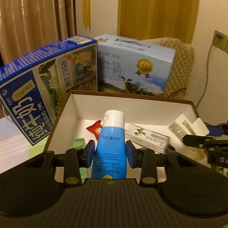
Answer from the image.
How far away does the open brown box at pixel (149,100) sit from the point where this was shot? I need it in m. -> 0.331 metres
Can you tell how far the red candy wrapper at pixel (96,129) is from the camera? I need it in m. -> 0.359 metres
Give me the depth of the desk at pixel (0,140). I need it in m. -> 0.322 metres
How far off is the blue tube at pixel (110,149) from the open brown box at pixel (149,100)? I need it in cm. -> 22.7 centimetres
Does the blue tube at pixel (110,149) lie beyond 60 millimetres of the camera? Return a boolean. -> true
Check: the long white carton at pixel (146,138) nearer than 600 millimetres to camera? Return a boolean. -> true
